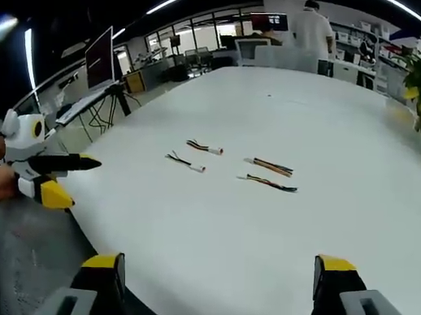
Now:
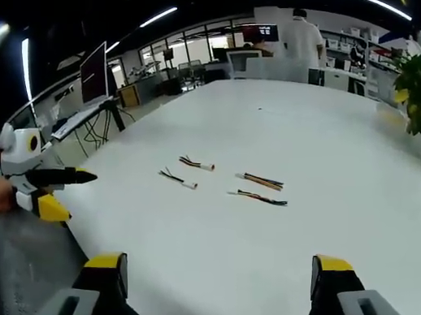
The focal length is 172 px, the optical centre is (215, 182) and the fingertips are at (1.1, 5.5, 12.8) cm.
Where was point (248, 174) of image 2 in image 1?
[257, 159]
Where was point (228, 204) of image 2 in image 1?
[237, 188]
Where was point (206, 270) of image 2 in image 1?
[212, 256]
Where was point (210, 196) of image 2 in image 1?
[218, 180]
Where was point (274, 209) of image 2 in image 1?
[283, 195]
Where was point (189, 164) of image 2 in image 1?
[197, 147]
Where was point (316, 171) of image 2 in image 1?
[325, 160]
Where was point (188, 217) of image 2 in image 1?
[196, 201]
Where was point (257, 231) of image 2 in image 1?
[265, 217]
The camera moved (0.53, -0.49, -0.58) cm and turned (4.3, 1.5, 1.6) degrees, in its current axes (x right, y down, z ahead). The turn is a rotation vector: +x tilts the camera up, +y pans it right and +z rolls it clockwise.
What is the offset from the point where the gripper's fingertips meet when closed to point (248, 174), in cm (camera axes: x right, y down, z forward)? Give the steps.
Match in image 1: (257, 159)
Lens distortion: small
Corrected for the turn = (257, 159) rotated by (-4.3, -1.5, -1.6) degrees = (251, 171)
Parallax in x = 251 - 248 = 3 px, too small to triangulate
Depth by eye: about 28.6 cm
Right of the camera = (x - centre x) * depth / focal length = (248 - 215) * 28.6 / 172 = 5.5 cm
Down from the camera = (y - centre y) * depth / focal length = (174 - 182) * 28.6 / 172 = -1.3 cm
From the fingertips = (right, down, depth) - fingertips = (5.5, -1.3, 28.6) - (1.1, 5.5, 12.8) = (4.4, -6.8, 15.8) cm
Between the fingers? no
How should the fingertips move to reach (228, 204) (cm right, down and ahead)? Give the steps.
Match in image 1: (237, 188)
Lens distortion: small
Corrected for the turn = (237, 188) rotated by (-4.3, -1.5, -1.6) degrees = (233, 200)
Parallax in x = 233 - 228 = 5 px, too small to triangulate
Depth by eye: about 25.2 cm
Right of the camera: about 2.0 cm
Down from the camera: about 3.1 cm
From the fingertips = (right, down, depth) - fingertips = (2.0, 3.1, 25.2) - (1.1, 5.5, 12.8) = (0.9, -2.4, 12.4) cm
Between the fingers? no
